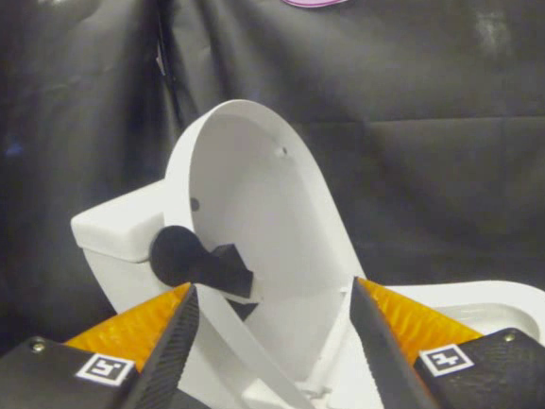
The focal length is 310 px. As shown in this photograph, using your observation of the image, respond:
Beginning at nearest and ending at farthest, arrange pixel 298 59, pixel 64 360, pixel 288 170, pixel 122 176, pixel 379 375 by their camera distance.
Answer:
pixel 64 360 → pixel 379 375 → pixel 288 170 → pixel 122 176 → pixel 298 59

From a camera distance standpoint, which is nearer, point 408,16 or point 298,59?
point 408,16

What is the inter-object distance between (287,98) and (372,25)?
0.29m

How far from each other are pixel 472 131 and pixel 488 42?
23.1 cm

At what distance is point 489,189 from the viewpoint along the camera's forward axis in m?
0.58

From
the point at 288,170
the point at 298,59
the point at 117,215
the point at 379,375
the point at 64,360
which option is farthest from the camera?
the point at 298,59

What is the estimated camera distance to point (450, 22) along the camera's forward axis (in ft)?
1.51

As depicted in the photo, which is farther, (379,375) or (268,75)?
(268,75)

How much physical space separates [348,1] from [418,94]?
0.29 metres

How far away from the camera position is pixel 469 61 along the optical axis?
0.48 meters

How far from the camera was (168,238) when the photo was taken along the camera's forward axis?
0.18 meters

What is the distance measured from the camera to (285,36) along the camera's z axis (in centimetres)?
63.5

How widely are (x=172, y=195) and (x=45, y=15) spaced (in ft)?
2.08

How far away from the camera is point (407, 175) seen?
0.66 metres

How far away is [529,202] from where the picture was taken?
0.54 m

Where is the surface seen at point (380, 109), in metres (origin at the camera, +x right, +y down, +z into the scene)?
(0.239, -0.236, 0.622)

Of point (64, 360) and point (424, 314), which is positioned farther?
point (424, 314)

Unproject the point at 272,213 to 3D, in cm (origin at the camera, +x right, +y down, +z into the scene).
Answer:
(0.0, 1.3, 41.4)

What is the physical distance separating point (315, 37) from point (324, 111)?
20.6cm

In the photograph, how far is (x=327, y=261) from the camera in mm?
544

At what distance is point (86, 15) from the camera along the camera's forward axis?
1.500 ft

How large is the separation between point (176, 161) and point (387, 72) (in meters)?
0.55

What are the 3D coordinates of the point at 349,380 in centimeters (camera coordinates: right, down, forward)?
(10.6, 28.5, 35.7)
